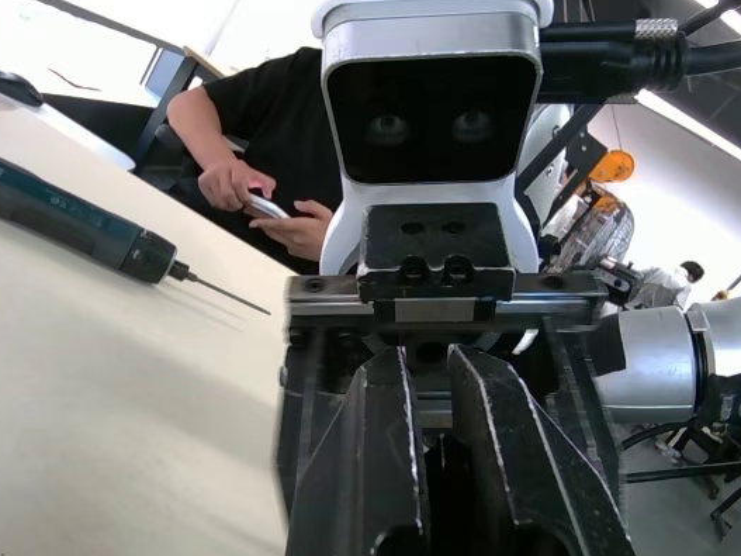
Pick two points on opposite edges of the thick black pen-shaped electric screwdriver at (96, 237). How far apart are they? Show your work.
True size ≈ 3.5 cm
Edges: (88, 255), (109, 213)
Apparent size = √((109 - 88)² + (255 - 213)²) = 47 px
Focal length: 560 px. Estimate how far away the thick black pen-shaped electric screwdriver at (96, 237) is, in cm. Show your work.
Distance from the camera = focal length · true size / apparent size = 560 · 3.5 / 47 = 41.7 cm
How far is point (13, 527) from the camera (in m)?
0.226
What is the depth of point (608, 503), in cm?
6.2
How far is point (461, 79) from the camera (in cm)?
10.9
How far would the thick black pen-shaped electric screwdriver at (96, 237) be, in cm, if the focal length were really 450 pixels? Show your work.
Distance from the camera = focal length · true size / apparent size = 450 · 3.5 / 47 = 33.5 cm
